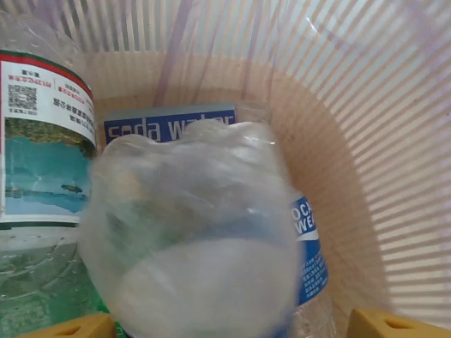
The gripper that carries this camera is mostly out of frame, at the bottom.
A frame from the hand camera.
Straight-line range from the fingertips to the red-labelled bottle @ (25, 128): 97 millimeters.
